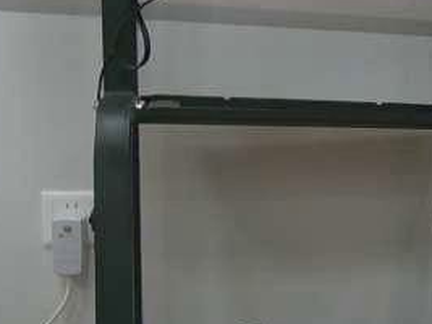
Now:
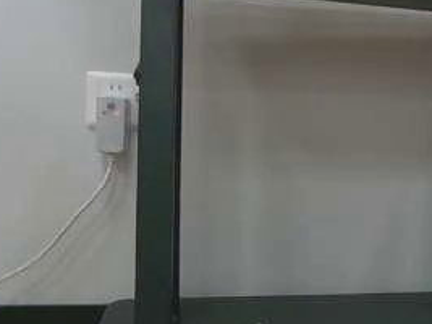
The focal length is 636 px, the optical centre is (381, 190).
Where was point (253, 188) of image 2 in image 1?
[216, 295]
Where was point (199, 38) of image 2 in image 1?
[157, 152]
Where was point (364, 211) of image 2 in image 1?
[330, 310]
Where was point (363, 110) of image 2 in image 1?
[326, 213]
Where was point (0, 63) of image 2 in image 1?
out of view
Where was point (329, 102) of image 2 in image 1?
[291, 207]
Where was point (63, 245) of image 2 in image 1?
out of view
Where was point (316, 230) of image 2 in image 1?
out of view
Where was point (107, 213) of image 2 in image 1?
out of view
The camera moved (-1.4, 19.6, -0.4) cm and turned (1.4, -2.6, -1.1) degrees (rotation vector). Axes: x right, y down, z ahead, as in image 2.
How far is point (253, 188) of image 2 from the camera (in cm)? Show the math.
Match in image 1: (216, 295)
Lens distortion: small
Corrected for the turn = (216, 295) rotated by (-1.4, 2.6, 1.1) degrees = (244, 307)
Shift in y = 307 - 188 = 119 px
Pixels from centre = 307 - 190 = 117 px
Depth = (focal length * move down - pixels from centre * move ahead) / shift = (636 * 19.6 - 117 * (-0.4)) / 119 = (12465.6 - (-46.8)) / 119 = 12512.4 / 119 = 105.1 cm
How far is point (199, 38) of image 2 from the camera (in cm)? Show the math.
Match in image 1: (157, 152)
Lens distortion: small
Corrected for the turn = (157, 152) rotated by (-1.4, 2.6, 1.1) degrees = (190, 164)
Shift in y = 164 - 38 = 126 px
Pixels from centre = 164 - 190 = -26 px
Depth = (focal length * move down - pixels from centre * move ahead) / shift = (636 * 19.6 - (-26) * (-0.4)) / 126 = (12465.6 - 10.4) / 126 = 12455.2 / 126 = 98.9 cm
